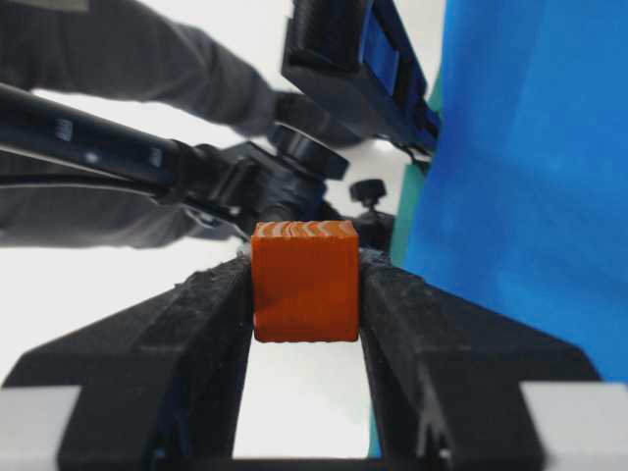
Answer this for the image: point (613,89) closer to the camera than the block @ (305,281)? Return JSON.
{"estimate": false}
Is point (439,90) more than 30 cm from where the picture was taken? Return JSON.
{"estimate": true}
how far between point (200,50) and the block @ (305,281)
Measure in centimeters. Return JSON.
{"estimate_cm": 100.0}
